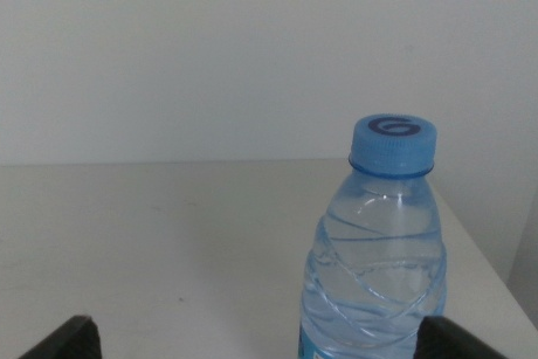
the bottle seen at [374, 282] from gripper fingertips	0.12 meters
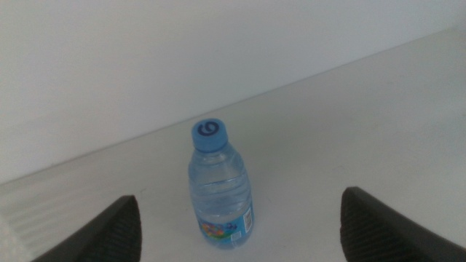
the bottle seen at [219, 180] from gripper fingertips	0.19 meters
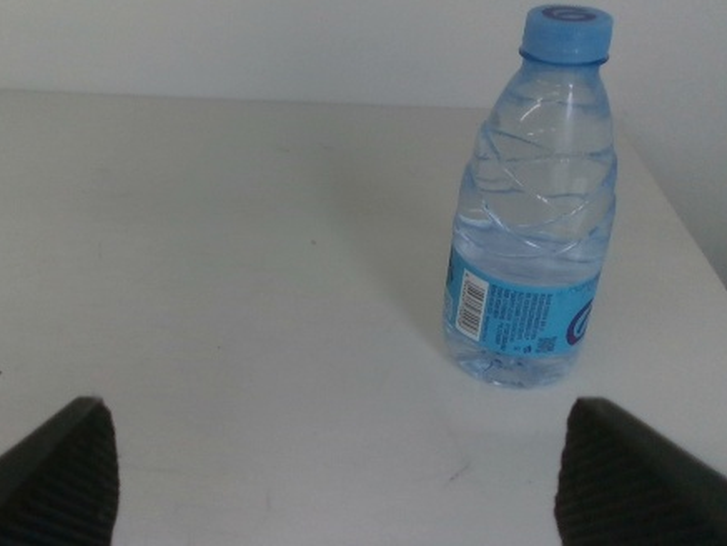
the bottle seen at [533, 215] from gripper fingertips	0.20 meters
